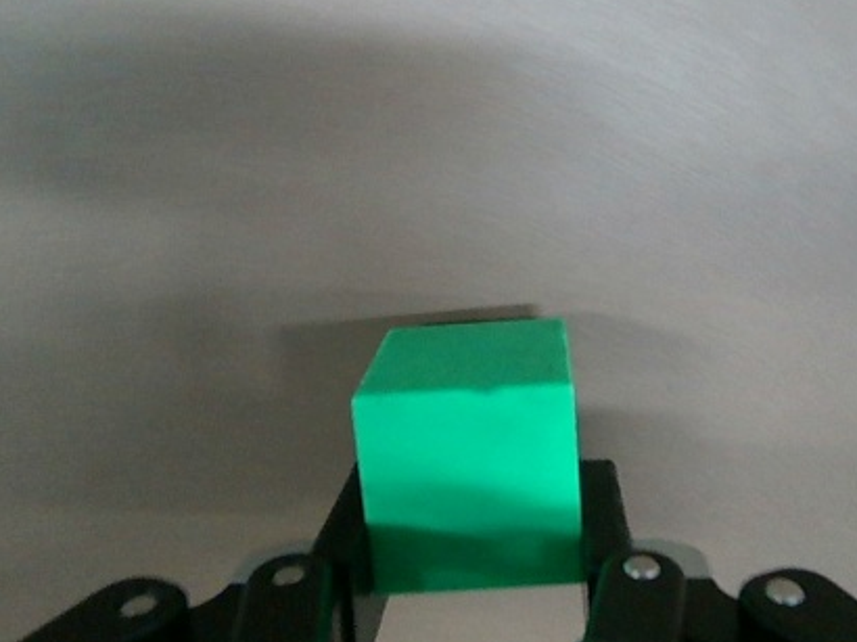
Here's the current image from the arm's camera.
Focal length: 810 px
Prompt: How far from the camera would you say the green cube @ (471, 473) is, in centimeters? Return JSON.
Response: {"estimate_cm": 12.5}

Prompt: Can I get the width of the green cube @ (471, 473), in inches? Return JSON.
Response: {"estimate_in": 1.4}

